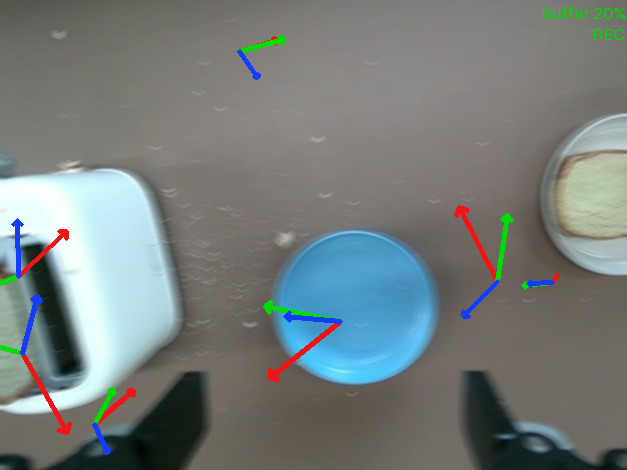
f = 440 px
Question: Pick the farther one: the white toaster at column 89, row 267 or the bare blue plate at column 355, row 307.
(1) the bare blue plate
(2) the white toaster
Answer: 1

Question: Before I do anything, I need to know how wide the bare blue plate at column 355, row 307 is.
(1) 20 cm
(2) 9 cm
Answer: 1

